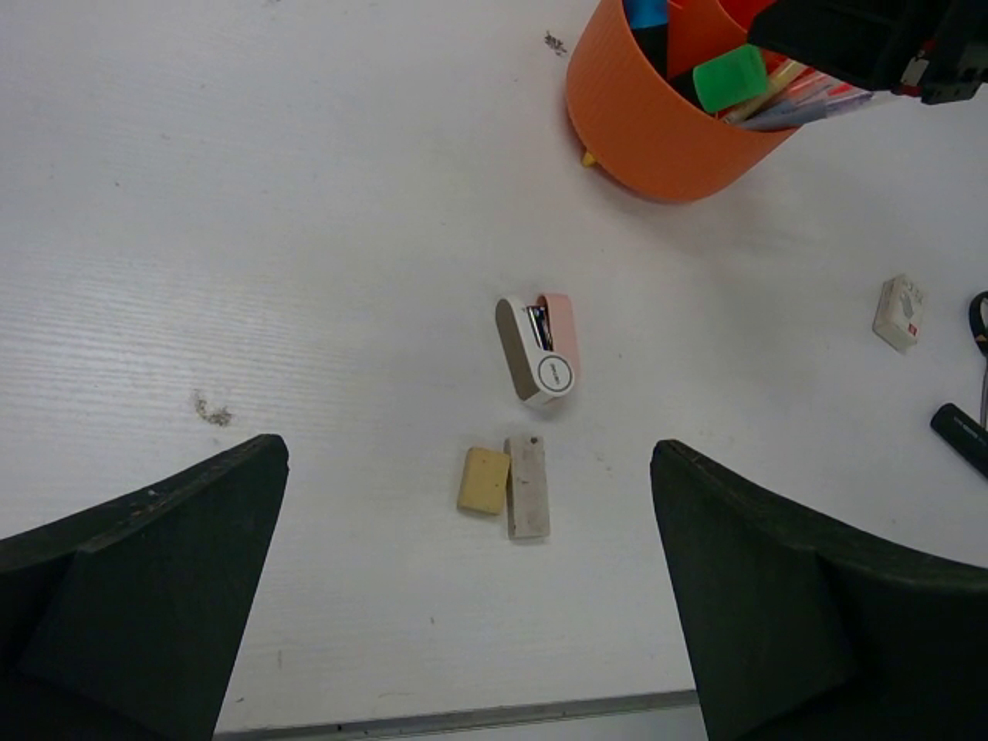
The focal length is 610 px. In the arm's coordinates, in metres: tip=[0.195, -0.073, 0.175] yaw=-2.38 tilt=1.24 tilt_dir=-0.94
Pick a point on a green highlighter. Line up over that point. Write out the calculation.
Green highlighter: at (732, 77)
Spot straight below the gripper: (362, 517)
Error right in the image ~ 0.157 m
Error up in the image ~ 0.218 m
Image right, in the arm's axes = (cos(yaw), sin(yaw)) = (cos(-2.38), sin(-2.38)) = (-0.724, -0.690)
Image up, in the arm's axes = (-sin(yaw), cos(yaw)) = (0.690, -0.724)
Move = error right * image right + error up * image up = 0.157 * (-0.724, -0.690) + 0.218 * (0.690, -0.724) = (0.037, -0.266) m
New position = tip + move = (0.195, -0.073) + (0.037, -0.266) = (0.232, -0.339) m
Length of the move = sqrt(0.037**2 + (-0.266)**2) = 0.269 m
Already lined up (within 0.02 m)? 0.269 >= 0.02, so no
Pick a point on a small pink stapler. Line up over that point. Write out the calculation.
Small pink stapler: at (536, 332)
Spot straight below the gripper: (362, 517)
Error right in the image ~ 0.085 m
Error up in the image ~ 0.102 m
Image right, in the arm's axes = (cos(yaw), sin(yaw)) = (cos(-2.38), sin(-2.38)) = (-0.724, -0.690)
Image up, in the arm's axes = (-sin(yaw), cos(yaw)) = (0.690, -0.724)
Move = error right * image right + error up * image up = 0.085 * (-0.724, -0.690) + 0.102 * (0.690, -0.724) = (0.009, -0.132) m
New position = tip + move = (0.195, -0.073) + (0.009, -0.132) = (0.204, -0.205) m
Length of the move = sqrt(0.009**2 + (-0.132)**2) = 0.132 m
Already lined up (within 0.02 m)? 0.132 >= 0.02, so no
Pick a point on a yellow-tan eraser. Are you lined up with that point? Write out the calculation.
Yellow-tan eraser: at (485, 470)
Spot straight below the gripper: (362, 517)
Error right in the image ~ 0.061 m
Error up in the image ~ 0.026 m
Image right, in the arm's axes = (cos(yaw), sin(yaw)) = (cos(-2.38), sin(-2.38)) = (-0.724, -0.690)
Image up, in the arm's axes = (-sin(yaw), cos(yaw)) = (0.690, -0.724)
Move = error right * image right + error up * image up = 0.061 * (-0.724, -0.690) + 0.026 * (0.690, -0.724) = (-0.026, -0.061) m
New position = tip + move = (0.195, -0.073) + (-0.026, -0.061) = (0.169, -0.134) m
Length of the move = sqrt((-0.026)**2 + (-0.061)**2) = 0.066 m
Lined up (within 0.02 m)? 0.066 >= 0.02, so no
